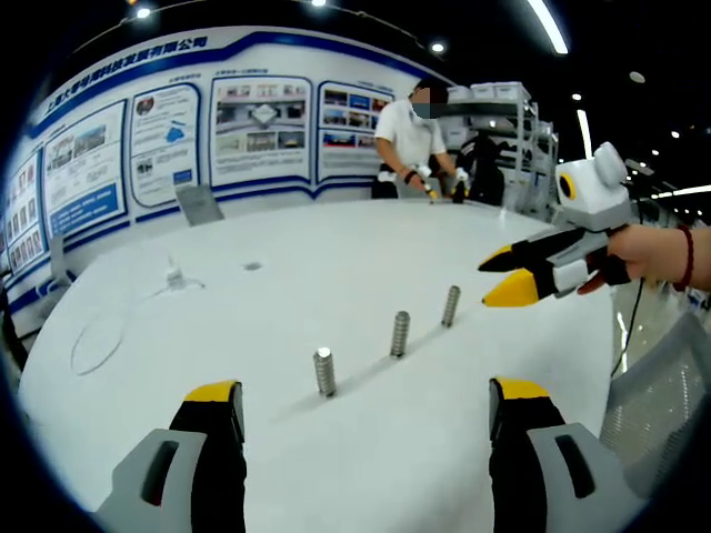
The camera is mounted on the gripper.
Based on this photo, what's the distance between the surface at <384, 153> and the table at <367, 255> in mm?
Close to 1048 millimeters.
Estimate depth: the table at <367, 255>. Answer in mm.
Depth: 519 millimeters.
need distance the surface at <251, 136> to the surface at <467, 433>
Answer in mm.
That's roughly 2270 millimeters.
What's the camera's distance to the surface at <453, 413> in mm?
Around 179 millimeters.
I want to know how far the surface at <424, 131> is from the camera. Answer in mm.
1347 millimeters from the camera.
